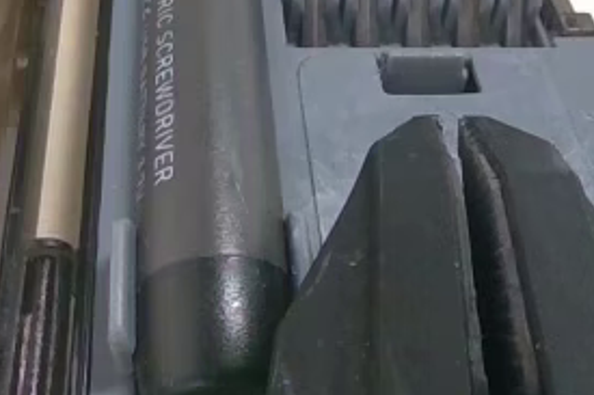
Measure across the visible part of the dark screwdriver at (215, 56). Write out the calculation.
Real size ≈ 1.6 cm
Endpoints: (143, 55), (264, 58)
Size in the image = sqrt((264 - 143)^2 + (58 - 55)^2) = 121 px
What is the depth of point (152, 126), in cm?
10.4
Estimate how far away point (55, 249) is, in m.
0.103
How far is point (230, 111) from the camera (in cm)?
10.5
